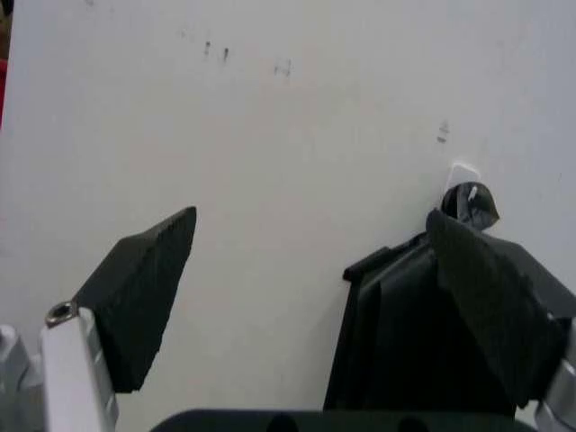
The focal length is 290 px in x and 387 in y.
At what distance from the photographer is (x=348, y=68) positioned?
47.7 cm

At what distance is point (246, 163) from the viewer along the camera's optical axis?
0.486 meters

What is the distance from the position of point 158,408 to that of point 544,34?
2.657ft

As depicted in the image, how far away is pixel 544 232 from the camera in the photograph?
1.648 feet

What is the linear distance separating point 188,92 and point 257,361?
0.362 m

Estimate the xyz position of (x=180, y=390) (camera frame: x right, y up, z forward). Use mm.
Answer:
(-186, -231, 517)

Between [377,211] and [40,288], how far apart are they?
1.914 feet

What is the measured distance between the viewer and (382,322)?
442 mm

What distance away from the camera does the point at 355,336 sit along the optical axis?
0.452 m

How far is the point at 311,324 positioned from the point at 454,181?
0.997 ft

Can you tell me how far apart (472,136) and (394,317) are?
0.265 metres

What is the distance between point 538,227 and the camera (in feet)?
1.645

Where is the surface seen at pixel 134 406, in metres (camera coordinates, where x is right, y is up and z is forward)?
(-0.269, -0.254, 0.517)

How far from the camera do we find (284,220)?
0.496 meters

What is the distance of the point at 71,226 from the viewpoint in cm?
48.9

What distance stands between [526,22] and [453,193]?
243 mm

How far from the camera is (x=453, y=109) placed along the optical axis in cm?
48.5

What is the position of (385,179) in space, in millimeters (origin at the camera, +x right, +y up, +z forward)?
(169, 47, 493)
